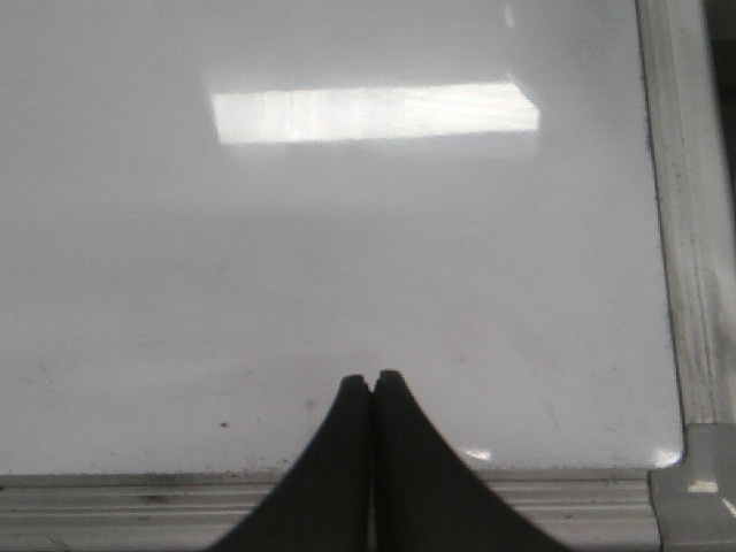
Point (58, 225) is at a depth of 17.1 cm.
Between point (446, 465) and point (491, 286), the distance is 9.5 cm.
Measured in 3D, the distance from point (46, 261) to point (615, 450) is 17.4 cm.
In camera coordinates, point (46, 261) has a depth of 16.9 cm.
